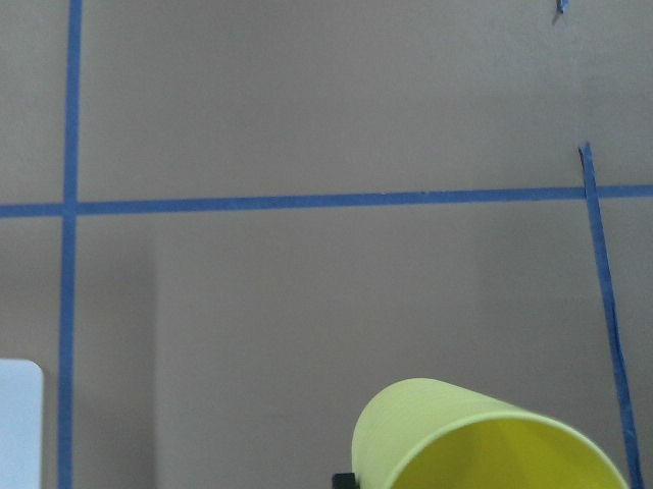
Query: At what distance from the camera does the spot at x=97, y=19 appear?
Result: 376 mm.
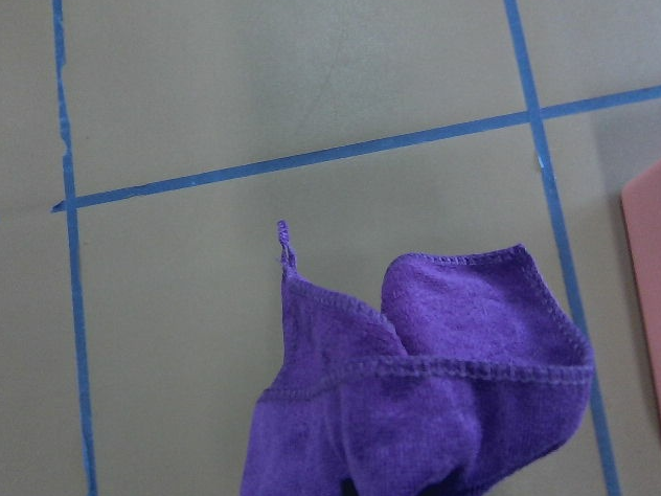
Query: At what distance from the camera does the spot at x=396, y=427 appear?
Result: 162 mm.
